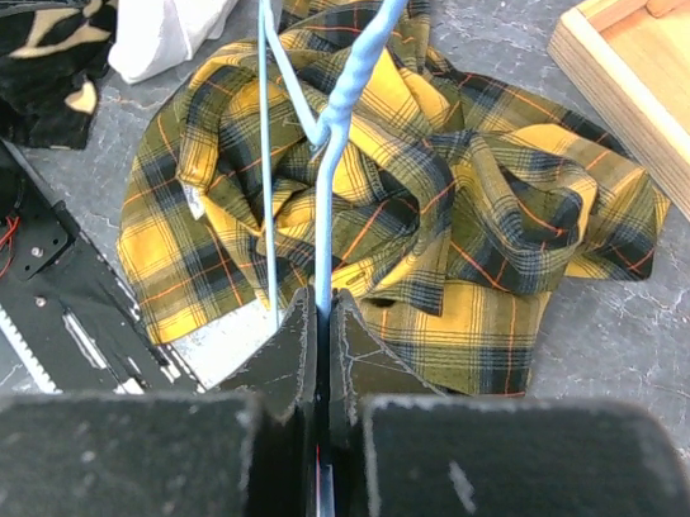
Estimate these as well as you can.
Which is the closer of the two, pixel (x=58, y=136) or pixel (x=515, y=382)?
Of pixel (x=515, y=382) and pixel (x=58, y=136), the one nearer the lens is pixel (x=515, y=382).

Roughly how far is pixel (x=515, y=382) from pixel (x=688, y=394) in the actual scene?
Taking depth into account, pixel (x=515, y=382) and pixel (x=688, y=394) are 0.145 meters apart.

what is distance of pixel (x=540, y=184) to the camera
The image puts pixel (x=540, y=184) at a depth of 0.353 meters.

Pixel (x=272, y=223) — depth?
From the viewpoint of this photo, pixel (x=272, y=223) is 0.360 meters away.

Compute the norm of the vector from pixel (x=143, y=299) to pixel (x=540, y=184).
As the crow flies, pixel (x=143, y=299) to pixel (x=540, y=184) is 0.375 meters.

